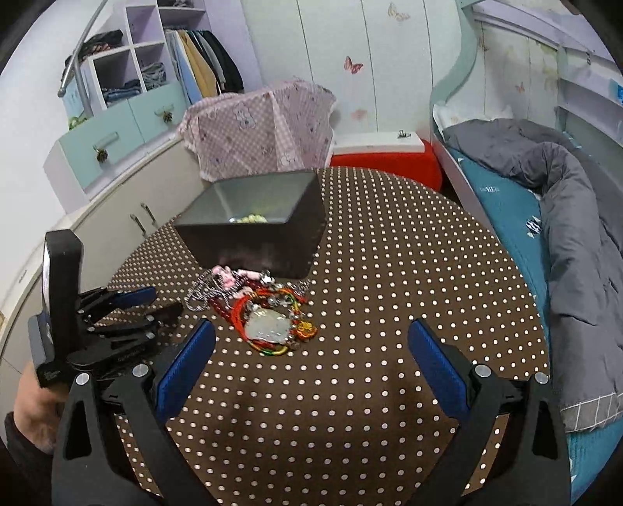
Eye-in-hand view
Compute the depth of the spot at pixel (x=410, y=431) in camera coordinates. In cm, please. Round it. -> 11 centimeters
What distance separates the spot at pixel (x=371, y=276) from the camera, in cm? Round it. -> 22 centimeters
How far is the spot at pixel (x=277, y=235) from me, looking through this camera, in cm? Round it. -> 19 centimeters
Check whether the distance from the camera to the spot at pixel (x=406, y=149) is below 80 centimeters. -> nope
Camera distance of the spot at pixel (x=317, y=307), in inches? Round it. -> 8 inches
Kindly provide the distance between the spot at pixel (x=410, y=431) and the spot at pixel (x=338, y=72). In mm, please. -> 1696 millimeters
